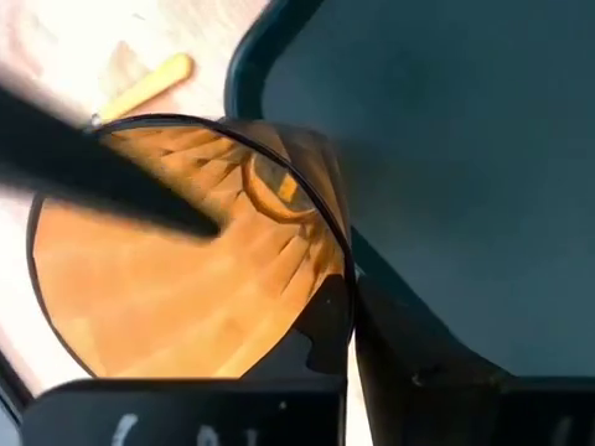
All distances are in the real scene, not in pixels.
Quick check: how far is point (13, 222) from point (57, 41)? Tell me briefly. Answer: The distance is about 18.4 cm.
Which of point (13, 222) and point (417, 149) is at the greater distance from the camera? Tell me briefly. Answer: Probably point (13, 222).
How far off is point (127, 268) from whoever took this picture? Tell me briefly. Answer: Maybe 14.6 cm.
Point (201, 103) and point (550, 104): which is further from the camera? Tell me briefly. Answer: That's point (201, 103).
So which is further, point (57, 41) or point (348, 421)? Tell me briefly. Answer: Point (57, 41) is further.
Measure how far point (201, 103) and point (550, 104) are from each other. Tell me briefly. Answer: Around 24.8 cm.
